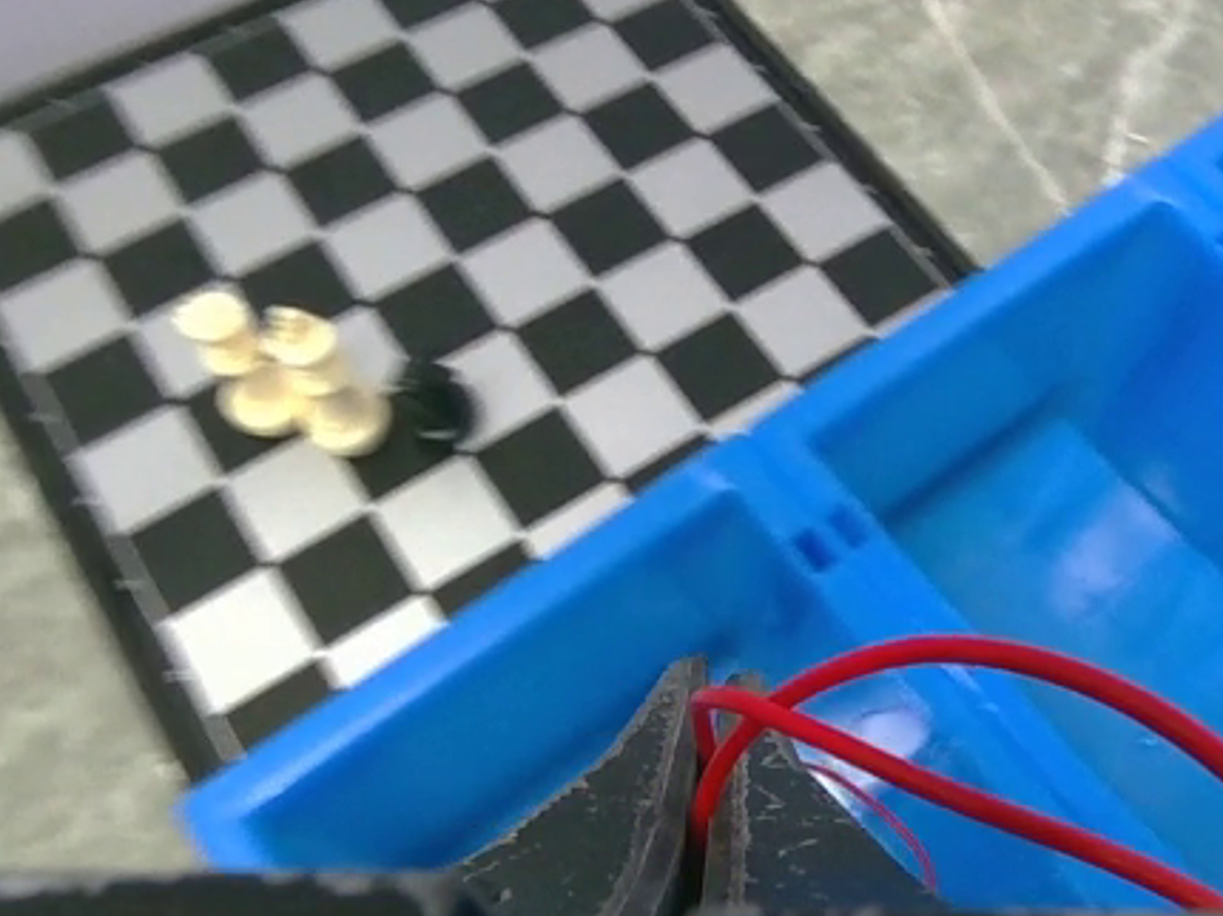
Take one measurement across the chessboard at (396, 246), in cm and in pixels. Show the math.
True size ≈ 31.5 cm
Endpoints: (34, 473), (750, 25)
Apparent size = √((750 - 34)² + (473 - 25)²) = 845 px
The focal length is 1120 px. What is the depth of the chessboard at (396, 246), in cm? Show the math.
Depth = focal length · true size / apparent size = 1120 · 31.5 / 845 = 41.8 cm
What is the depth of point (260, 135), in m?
0.418
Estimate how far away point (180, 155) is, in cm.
41.3
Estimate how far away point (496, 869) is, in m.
0.081
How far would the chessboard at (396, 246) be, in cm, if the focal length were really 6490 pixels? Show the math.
Depth = focal length · true size / apparent size = 6490 · 31.5 / 845 = 241.9 cm
